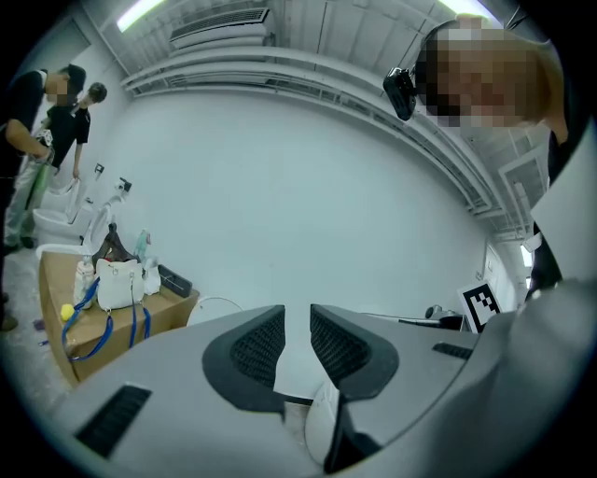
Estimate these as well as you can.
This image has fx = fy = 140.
How far is it from the point at column 340, row 148 over to the point at column 215, row 307? A rough figure will do.
=> around 1.50 m
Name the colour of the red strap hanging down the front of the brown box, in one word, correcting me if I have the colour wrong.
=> Blue
What is the depth value of the point at column 307, row 155? A rough figure will do.
=> around 1.08 m
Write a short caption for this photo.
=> Gripper's view of a white-walled room
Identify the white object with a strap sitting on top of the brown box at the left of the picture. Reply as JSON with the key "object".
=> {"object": "bag"}
